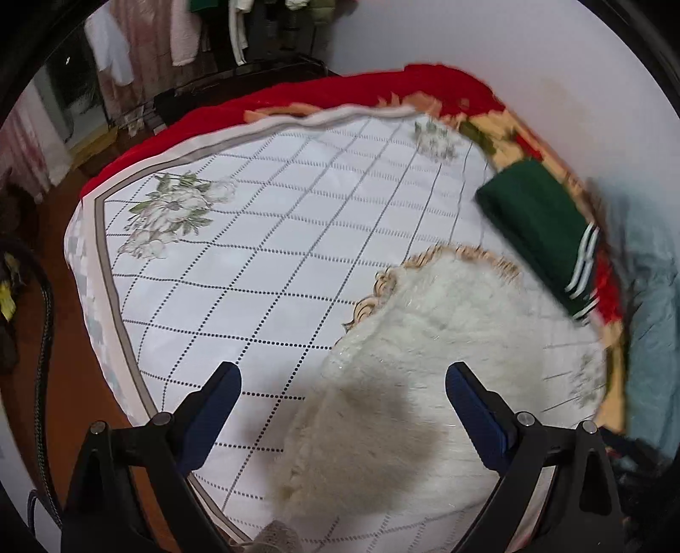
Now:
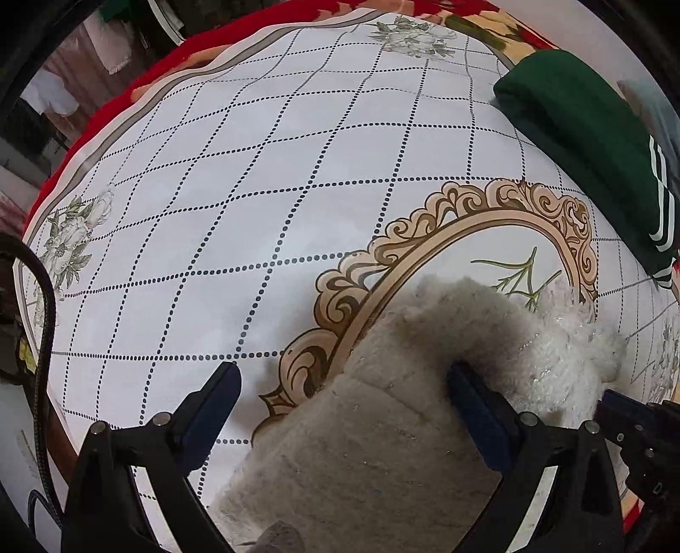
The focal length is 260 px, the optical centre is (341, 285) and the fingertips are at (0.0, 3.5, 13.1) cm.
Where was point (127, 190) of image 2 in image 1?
[252, 189]
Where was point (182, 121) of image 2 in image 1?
[293, 160]
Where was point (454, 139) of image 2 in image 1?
[445, 222]
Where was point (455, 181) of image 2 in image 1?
[442, 243]
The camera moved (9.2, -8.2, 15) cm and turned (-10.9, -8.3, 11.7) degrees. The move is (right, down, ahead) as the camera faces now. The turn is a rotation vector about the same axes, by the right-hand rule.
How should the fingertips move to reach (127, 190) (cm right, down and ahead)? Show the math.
Same point in image 1: (252, 189)
Lens distortion: too large to triangulate
Depth ≈ 17.1 cm
Right of the camera ≈ -20.3 cm
Down from the camera ≈ -9.0 cm
Offset = (right, down, depth) − fingertips = (-20.3, -9.0, 17.1) − (0.0, 3.5, 13.1) = (-20.3, -12.5, 4.0) cm
Would the fingertips close on that exact spot? no
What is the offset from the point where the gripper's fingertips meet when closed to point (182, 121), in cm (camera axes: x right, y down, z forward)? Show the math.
Same point in image 1: (293, 160)
Lens distortion: too large to triangulate
Depth ≈ 18.5 cm
Right of the camera ≈ -16.0 cm
Down from the camera ≈ -16.4 cm
Offset = (right, down, depth) − fingertips = (-16.0, -16.4, 18.5) − (0.0, 3.5, 13.1) = (-16.0, -19.9, 5.4) cm
Would the fingertips close on that exact spot? no
